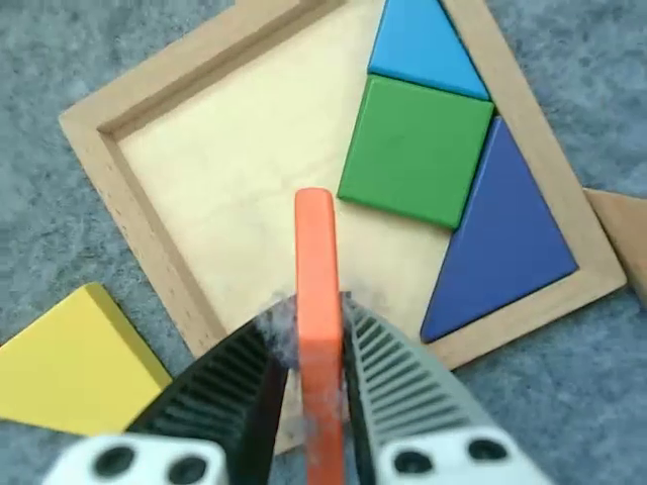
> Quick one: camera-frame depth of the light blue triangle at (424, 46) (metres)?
0.12 metres
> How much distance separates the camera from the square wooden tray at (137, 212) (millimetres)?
134 millimetres
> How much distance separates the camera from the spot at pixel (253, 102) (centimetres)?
13 centimetres
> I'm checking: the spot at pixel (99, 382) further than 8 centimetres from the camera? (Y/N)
Y
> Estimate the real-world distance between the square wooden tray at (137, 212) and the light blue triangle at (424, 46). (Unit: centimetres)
9 centimetres
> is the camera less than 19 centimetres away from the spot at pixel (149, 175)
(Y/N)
Y
